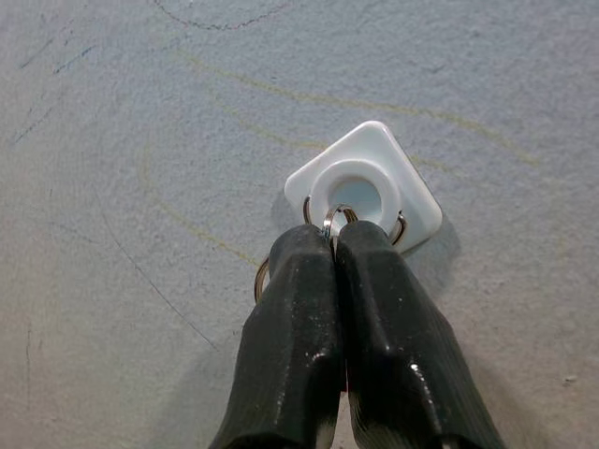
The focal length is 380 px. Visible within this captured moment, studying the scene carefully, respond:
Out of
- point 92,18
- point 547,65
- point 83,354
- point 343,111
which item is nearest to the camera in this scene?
point 547,65

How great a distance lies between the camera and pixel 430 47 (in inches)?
4.24

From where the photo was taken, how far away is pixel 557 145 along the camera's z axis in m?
0.099

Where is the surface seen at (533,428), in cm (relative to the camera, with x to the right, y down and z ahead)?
(7.0, 6.2, 11.1)

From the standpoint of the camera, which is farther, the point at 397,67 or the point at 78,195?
the point at 78,195

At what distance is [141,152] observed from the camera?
0.161 meters

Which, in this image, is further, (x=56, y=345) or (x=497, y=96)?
(x=56, y=345)

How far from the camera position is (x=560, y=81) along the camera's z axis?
97 millimetres

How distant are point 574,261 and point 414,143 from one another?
5.4 centimetres

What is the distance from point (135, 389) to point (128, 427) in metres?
0.022

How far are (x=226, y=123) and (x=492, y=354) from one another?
118 millimetres

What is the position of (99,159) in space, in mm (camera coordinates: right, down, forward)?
(-91, -28, 172)

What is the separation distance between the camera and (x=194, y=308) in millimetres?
159

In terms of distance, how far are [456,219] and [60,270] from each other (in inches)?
7.41

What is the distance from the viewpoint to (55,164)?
0.606ft

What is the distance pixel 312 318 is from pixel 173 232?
112mm

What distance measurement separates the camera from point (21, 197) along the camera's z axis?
19.8 cm

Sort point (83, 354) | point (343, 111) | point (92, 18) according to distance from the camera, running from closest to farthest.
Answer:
point (343, 111) → point (92, 18) → point (83, 354)

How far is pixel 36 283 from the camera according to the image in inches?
7.92

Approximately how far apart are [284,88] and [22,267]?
0.584 ft

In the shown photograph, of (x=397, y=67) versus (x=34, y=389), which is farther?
(x=34, y=389)

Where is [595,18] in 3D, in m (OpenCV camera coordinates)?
(0.072, -0.049, 0.092)

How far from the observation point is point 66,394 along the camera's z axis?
0.656 feet
